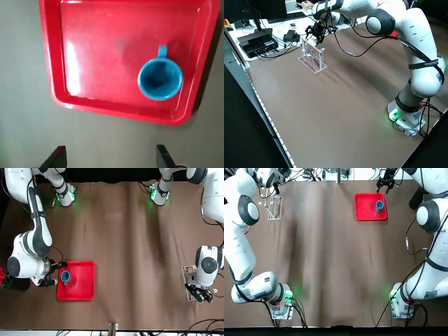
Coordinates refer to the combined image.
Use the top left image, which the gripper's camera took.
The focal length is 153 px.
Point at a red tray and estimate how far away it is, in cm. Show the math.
Position in the image: (112, 112)
Edge pixels: (46, 61), (212, 61)
Size in the image = 212 - 46 = 166 px
True size ≈ 35.5 cm
Depth = focal length × true size / size in the image = 153 × 35.5 / 166 = 32.7 cm
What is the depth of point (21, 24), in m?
0.360
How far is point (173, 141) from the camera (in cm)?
38.8
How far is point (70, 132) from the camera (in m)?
0.454
